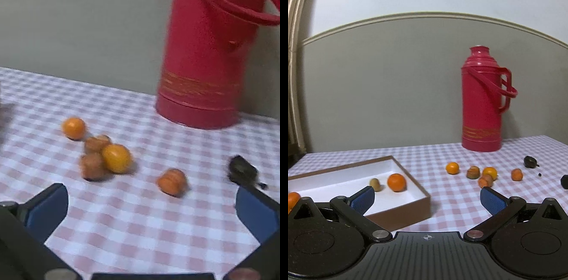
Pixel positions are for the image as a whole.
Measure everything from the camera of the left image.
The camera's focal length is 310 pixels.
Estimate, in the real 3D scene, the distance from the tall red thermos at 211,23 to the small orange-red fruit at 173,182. Around 255 mm.
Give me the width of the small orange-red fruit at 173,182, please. Around 34 mm.
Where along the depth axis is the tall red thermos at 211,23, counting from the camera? Around 455 mm.
